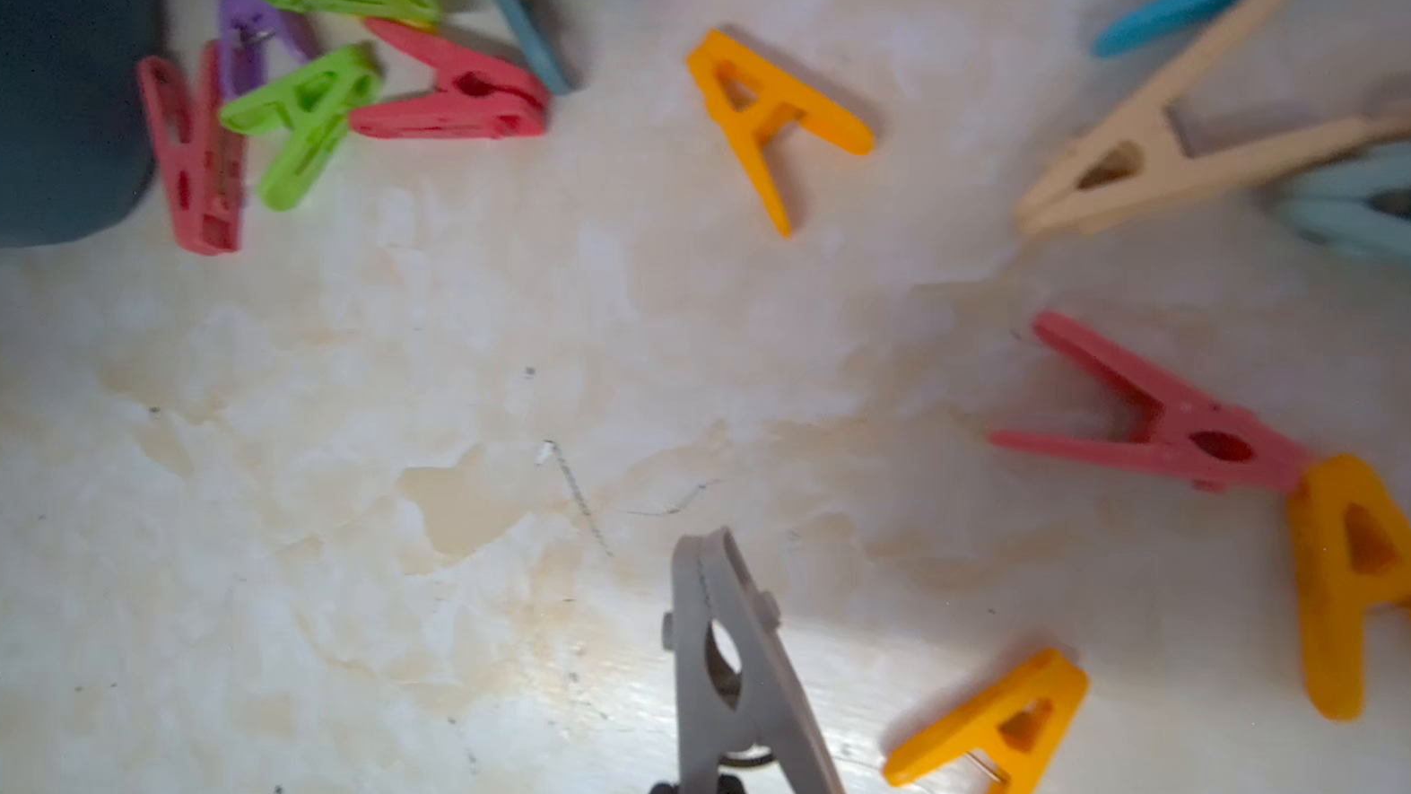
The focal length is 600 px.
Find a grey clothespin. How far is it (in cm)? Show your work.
Pixel: (741, 707)
Endpoints: (679, 761), (812, 712)
Apparent span = √((812 - 679)² + (761 - 712)²) = 142 px
Physical span ≈ 2.0 cm
Depth = focal length · physical span / apparent span = 600 · 2.0 / 142 = 8.5 cm
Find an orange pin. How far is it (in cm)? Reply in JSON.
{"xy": [1363, 557], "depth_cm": 12.7}
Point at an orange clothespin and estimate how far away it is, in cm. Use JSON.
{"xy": [723, 60], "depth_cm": 14.6}
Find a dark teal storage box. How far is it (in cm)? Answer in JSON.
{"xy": [5, 146], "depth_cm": 15.5}
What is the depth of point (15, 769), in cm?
23.0
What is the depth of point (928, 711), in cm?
15.3
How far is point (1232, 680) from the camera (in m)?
0.14
